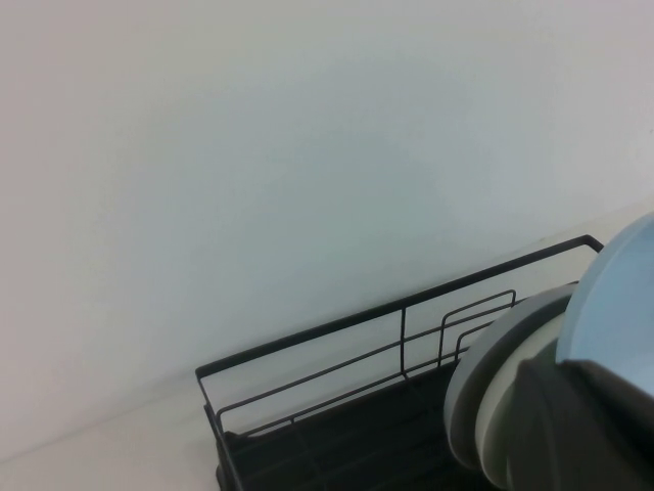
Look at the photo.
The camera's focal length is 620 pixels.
Give me the depth of the spot at <592, 101>.
[A] 128.2 cm
[B] 253.2 cm
[C] 64.9 cm
[D] 32.9 cm

[C]

Along the viewing direction, how far away is the spot at <291, 253>?
[A] 124.3 cm
[B] 59.0 cm

[B]

Estimate the real-world distance between the spot at <18, 39> and the spot at <538, 474>.
[A] 165.0 cm
[B] 81.5 cm
[C] 19.9 cm
[D] 40.2 cm

[D]

Find the distance between the spot at <212, 61> and the camera.
[A] 79.2 cm
[B] 14.2 cm
[C] 44.7 cm
[D] 25.2 cm

[C]

Is the camera more than 80 cm away from the spot at <423, 433>?
[A] Yes
[B] No

[B]

Judge whether the spot at <18, 39> lies more than 17 cm away from the camera.
[A] Yes
[B] No

[A]

the depth at the spot at <538, 474>?
[A] 16.8 cm
[B] 9.6 cm
[C] 29.2 cm

[B]

what's the real distance the spot at <592, 101> to the spot at <160, 242>
[A] 30.1 cm
[B] 46.1 cm

[B]

